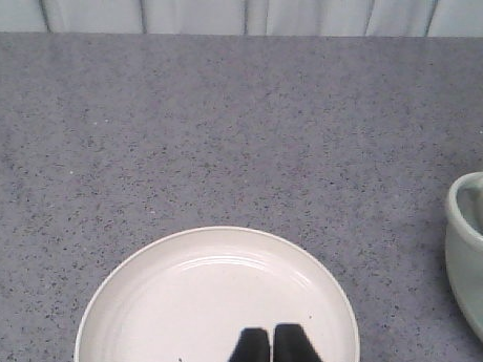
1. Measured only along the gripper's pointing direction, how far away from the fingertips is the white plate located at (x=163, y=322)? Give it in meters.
0.24 meters
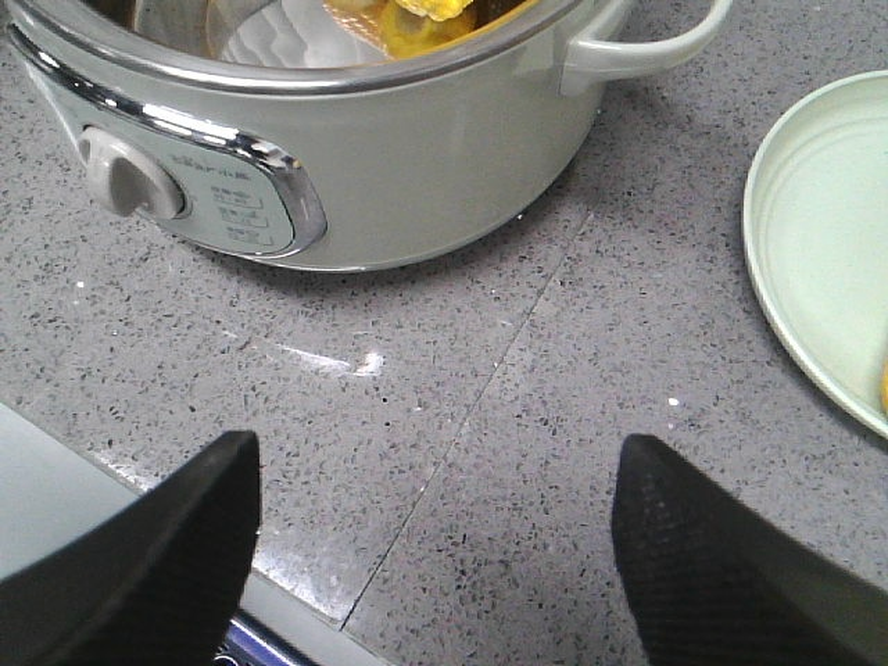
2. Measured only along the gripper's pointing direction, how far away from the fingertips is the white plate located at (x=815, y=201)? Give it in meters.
0.23 meters
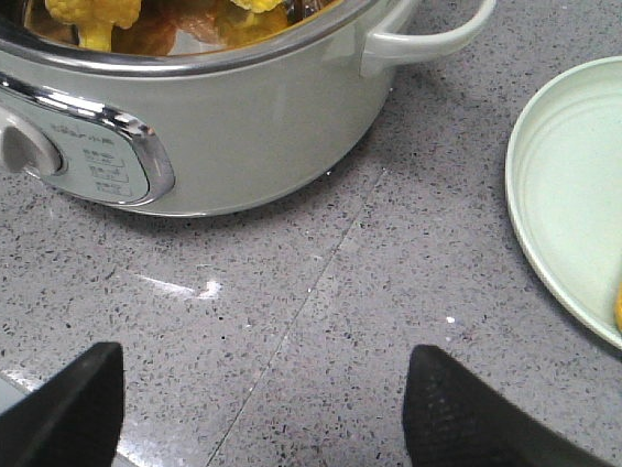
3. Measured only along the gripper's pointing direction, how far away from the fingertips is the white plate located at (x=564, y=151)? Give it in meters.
0.24 meters
